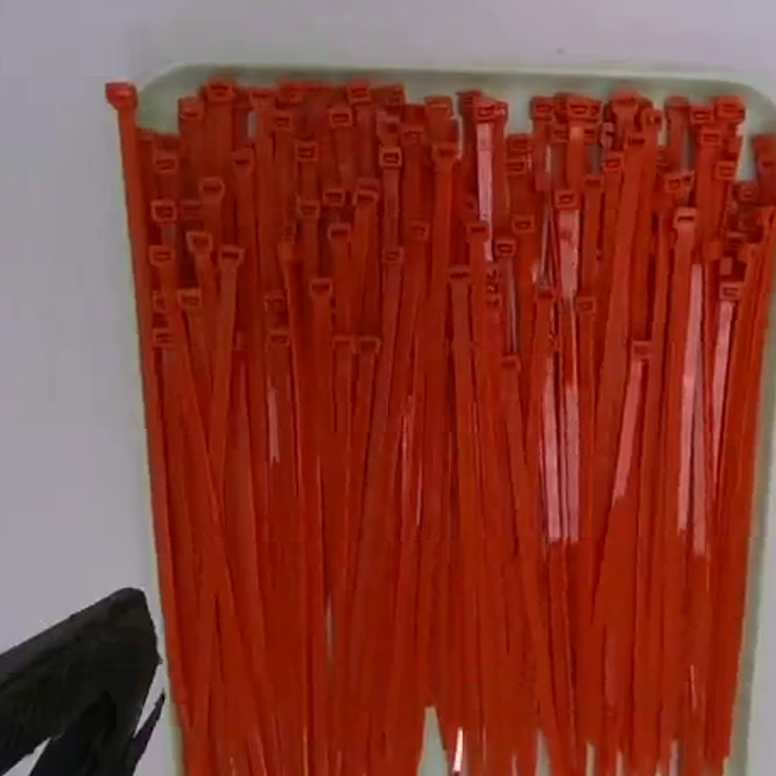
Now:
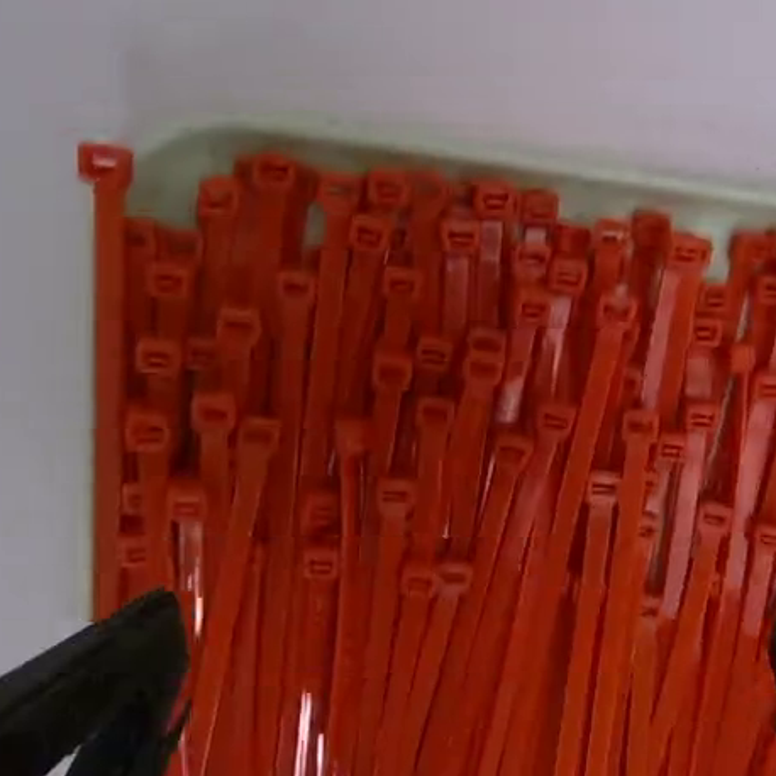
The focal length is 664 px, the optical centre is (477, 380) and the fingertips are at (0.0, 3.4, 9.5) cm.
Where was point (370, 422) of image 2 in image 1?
[299, 242]
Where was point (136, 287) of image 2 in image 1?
[147, 170]
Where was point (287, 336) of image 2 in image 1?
[241, 193]
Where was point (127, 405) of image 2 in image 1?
[149, 243]
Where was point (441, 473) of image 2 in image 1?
[348, 272]
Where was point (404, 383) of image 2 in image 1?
[316, 215]
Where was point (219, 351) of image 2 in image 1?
[201, 206]
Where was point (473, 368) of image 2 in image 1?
[359, 201]
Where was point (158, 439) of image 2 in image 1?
[168, 258]
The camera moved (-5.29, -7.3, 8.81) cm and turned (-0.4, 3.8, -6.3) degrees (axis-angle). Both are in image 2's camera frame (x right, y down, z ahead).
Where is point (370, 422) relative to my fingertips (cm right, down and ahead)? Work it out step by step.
Match in image 1: (299, 242)
Lens distortion: small
Without the rotation = (299, 242) rotated by (0.4, -3.8, 6.3) degrees = (268, 213)
Parallax in y = 213 - 422 = -209 px
Pixels from centre = 213 - 380 = -167 px
Depth = (focal length * move down - pixels from centre * move ahead) / parallax = (664 * (-7.3) - (-167) * 8.81) / (-209) = (-4847.2 - (-1471.27)) / (-209) = -3375.93 / (-209) = 16.2 cm
Right of the camera = (x - centre x) * depth / focal length = (370 - 477) * 16.2 / 664 = -2.6 cm
Down from the camera = (y - centre y) * depth / focal length = (422 - 380) * 16.2 / 664 = 1.0 cm
From the fingertips = (right, down, depth) - fingertips = (-2.6, 1.0, 16.2) - (0.0, 3.4, 9.5) = (-2.6, -2.4, 6.7) cm
Would closing now pinch that exact spot? no
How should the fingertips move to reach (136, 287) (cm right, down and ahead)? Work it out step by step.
Match in image 1: (147, 170)
Lens distortion: small
Without the rotation = (147, 170) rotated by (0.4, -3.8, 6.3) degrees = (116, 119)
Parallax in y = 119 - 287 = -168 px
Pixels from centre = 119 - 380 = -261 px
Depth = (focal length * move down - pixels from centre * move ahead) / parallax = (664 * (-7.3) - (-261) * 8.81) / (-168) = (-4847.2 - (-2299.41)) / (-168) = -2547.79 / (-168) = 15.2 cm
Right of the camera = (x - centre x) * depth / focal length = (136 - 477) * 15.2 / 664 = -7.8 cm
Down from the camera = (y - centre y) * depth / focal length = (287 - 380) * 15.2 / 664 = -2.1 cm
From the fingertips = (right, down, depth) - fingertips = (-7.8, -2.1, 15.2) - (0.0, 3.4, 9.5) = (-7.8, -5.5, 5.7) cm
Would closing now pinch that exact spot? no
